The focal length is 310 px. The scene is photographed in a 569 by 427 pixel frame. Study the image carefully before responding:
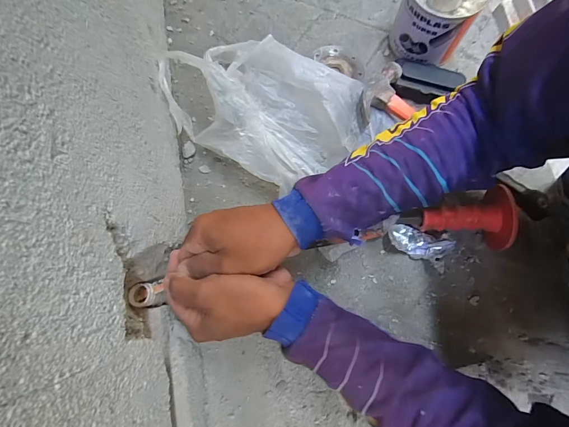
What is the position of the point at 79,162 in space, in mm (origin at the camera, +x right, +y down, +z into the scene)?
(-125, -31, 189)

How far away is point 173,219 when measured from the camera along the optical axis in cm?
34.6

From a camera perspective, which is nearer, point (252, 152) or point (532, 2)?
point (252, 152)

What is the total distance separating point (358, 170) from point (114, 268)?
0.694 ft

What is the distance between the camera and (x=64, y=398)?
143mm

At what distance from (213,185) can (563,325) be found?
0.47 meters

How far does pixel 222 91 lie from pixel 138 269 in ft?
0.69

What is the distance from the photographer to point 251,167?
377mm

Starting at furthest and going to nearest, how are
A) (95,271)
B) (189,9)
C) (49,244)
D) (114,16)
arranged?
1. (189,9)
2. (114,16)
3. (95,271)
4. (49,244)

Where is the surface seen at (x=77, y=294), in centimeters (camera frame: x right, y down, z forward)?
(-11.0, 4.3, 16.5)

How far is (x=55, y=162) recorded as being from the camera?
6.56 inches

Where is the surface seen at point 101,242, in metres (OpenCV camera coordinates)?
(-0.116, 0.018, 0.197)

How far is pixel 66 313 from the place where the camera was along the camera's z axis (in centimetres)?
15.4

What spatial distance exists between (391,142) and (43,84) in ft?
0.88

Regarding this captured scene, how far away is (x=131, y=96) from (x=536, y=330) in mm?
522

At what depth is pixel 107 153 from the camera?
225 millimetres

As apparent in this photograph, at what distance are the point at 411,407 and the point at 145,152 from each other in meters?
0.32

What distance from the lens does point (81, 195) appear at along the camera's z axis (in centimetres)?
18.5

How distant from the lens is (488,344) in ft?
1.23

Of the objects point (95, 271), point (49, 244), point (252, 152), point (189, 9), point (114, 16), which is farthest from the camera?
point (189, 9)

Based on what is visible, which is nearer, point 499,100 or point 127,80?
point 499,100

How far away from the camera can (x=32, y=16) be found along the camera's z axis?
0.554ft

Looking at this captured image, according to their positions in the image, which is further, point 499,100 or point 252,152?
point 252,152
